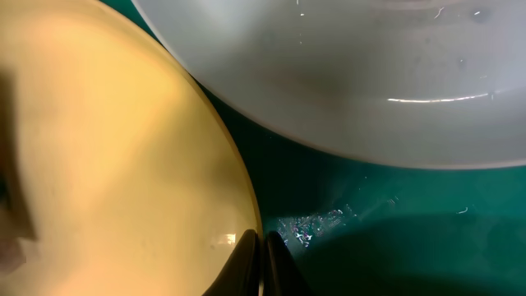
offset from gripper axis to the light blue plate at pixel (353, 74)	Right 0.030m / up 0.057m
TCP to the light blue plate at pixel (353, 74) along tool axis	0.017m
